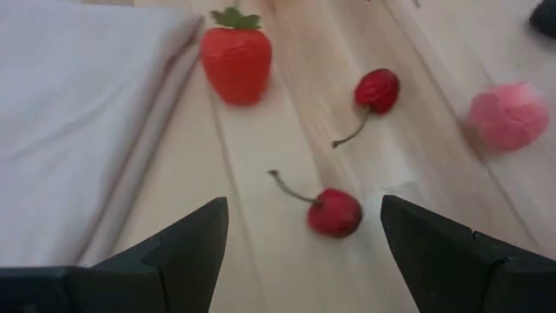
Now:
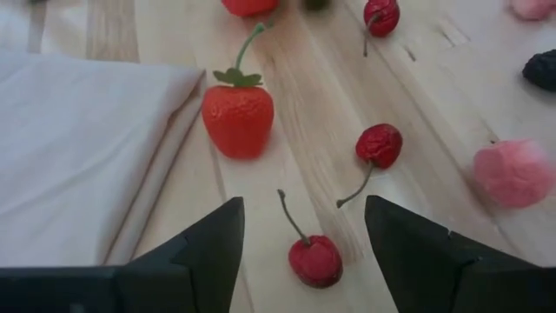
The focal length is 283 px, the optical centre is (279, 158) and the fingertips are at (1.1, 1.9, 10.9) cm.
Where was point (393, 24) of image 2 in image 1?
out of view
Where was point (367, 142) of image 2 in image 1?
[365, 86]
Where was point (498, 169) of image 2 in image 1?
[493, 111]
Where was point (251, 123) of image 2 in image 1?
[249, 65]
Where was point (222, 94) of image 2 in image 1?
[220, 35]
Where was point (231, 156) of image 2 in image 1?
[229, 102]
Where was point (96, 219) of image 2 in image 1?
[97, 164]
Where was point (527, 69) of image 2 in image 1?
[535, 15]
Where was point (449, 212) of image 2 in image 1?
[443, 157]
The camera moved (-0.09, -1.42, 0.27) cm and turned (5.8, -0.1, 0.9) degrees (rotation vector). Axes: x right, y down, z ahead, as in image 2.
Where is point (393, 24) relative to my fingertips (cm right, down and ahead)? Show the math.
Match in image 1: out of view, so can't triangulate
Depth ~ 18.0 cm
Right of the camera = (x - centre x) * depth / focal length = (393 - 279) * 18.0 / 283 = 7.3 cm
Down from the camera = (y - centre y) * depth / focal length = (24 - 158) * 18.0 / 283 = -8.5 cm
From the fingertips = (right, down, depth) - fingertips = (7.3, -8.5, 18.0) - (1.1, 1.9, 10.9) = (6.2, -10.4, 7.1) cm
Between the fingers? no
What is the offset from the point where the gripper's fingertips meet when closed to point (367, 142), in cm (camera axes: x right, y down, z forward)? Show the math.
Match in image 1: (365, 86)
Lens distortion: small
With the camera's turn undone = (365, 86) rotated by (-5.8, 0.1, -0.9) degrees = (363, 114)
Disparity in y = 114 - 142 = -28 px
Pixels from centre = 114 - 158 = -44 px
Depth = (focal length * move down - pixels from centre * move ahead) / disparity = (283 * (-1.42) - (-44) * 0.27) / (-28) = (-401.86 - (-11.88)) / (-28) = -389.98 / (-28) = 13.9 cm
Right of the camera = (x - centre x) * depth / focal length = (367 - 279) * 13.9 / 283 = 4.3 cm
Down from the camera = (y - centre y) * depth / focal length = (142 - 158) * 13.9 / 283 = -0.8 cm
From the fingertips = (right, down, depth) - fingertips = (4.3, -0.8, 13.9) - (1.1, 1.9, 10.9) = (3.2, -2.7, 3.0) cm
Between the fingers? no
